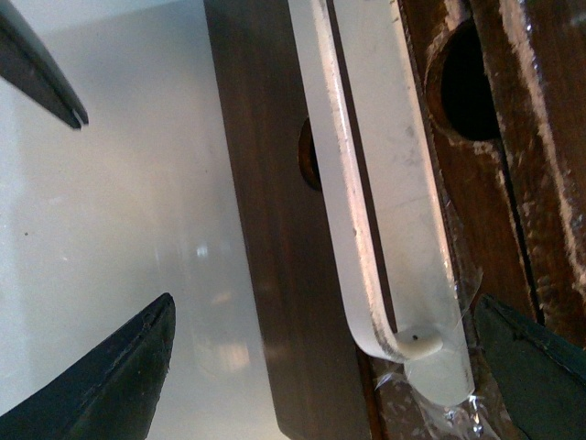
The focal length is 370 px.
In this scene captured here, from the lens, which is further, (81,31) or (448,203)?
(81,31)

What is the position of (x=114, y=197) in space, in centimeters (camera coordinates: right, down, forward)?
(-11.7, -1.8, 23.9)

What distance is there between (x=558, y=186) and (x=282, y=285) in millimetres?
160

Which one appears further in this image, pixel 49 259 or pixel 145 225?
pixel 145 225

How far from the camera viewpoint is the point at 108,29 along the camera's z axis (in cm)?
25.3

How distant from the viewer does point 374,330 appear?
0.12 m

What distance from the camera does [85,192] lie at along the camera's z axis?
0.755 feet

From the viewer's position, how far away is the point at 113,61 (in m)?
0.25

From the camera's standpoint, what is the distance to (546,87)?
3.96 inches

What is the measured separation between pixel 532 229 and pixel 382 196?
5.1 centimetres

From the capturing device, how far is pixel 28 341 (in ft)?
0.67

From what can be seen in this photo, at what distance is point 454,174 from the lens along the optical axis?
0.399 ft

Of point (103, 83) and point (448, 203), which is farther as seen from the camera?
point (103, 83)

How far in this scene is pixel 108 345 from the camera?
77mm

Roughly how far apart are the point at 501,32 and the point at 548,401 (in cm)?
9.7

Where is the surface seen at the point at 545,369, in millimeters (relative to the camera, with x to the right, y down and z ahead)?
(53, 31, 76)

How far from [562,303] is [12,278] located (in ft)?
0.84

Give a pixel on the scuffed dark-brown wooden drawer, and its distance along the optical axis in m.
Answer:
[467,203], 0.119 m
